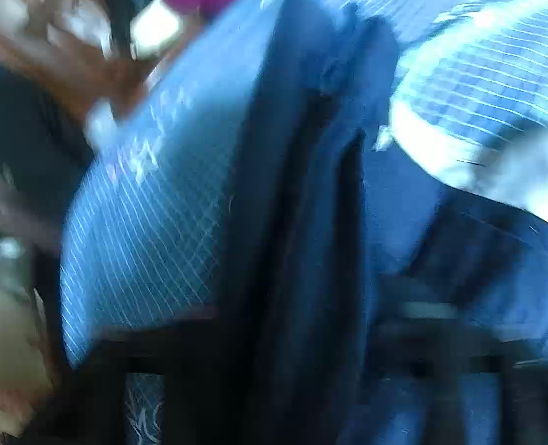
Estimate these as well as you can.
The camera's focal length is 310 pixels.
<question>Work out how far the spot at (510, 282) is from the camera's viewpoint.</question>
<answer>Maybe 0.091 m.</answer>
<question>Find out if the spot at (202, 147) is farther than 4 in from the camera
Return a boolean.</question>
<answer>True</answer>
